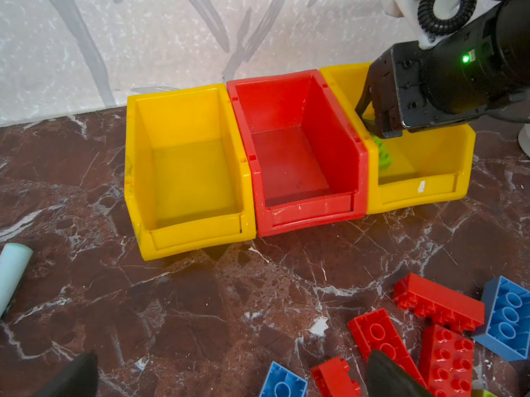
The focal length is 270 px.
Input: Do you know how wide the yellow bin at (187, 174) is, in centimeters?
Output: 12.0
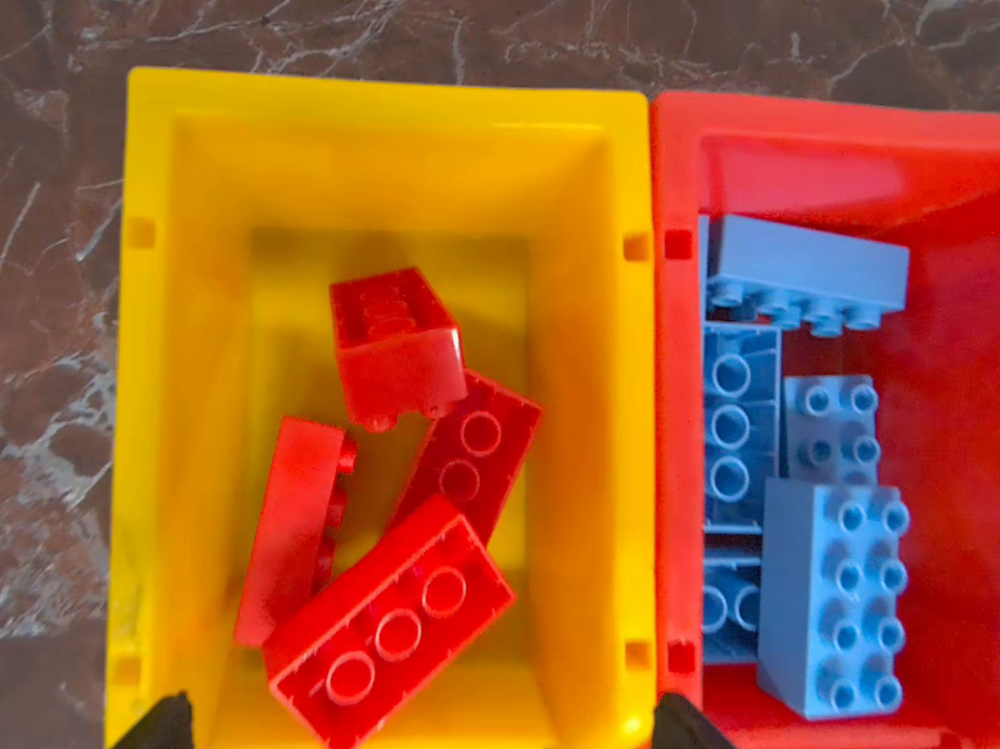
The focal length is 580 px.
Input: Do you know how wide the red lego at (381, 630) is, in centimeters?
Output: 3.6
